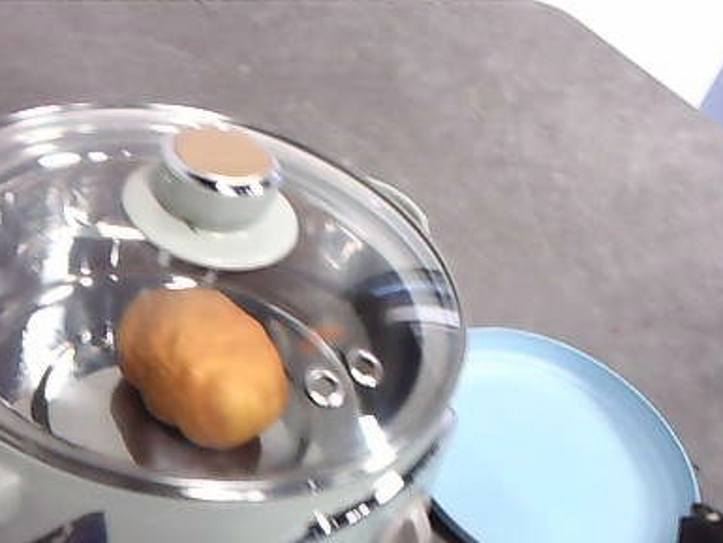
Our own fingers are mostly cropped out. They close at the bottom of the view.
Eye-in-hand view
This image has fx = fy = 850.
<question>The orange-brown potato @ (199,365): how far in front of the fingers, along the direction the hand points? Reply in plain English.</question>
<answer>Around 24 centimetres forward.</answer>
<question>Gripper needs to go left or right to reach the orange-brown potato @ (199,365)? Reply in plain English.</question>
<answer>Left, no doubt.</answer>
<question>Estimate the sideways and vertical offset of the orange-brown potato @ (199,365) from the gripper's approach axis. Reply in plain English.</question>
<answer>The gripper should go 9 centimetres left and 6 centimetres down.</answer>
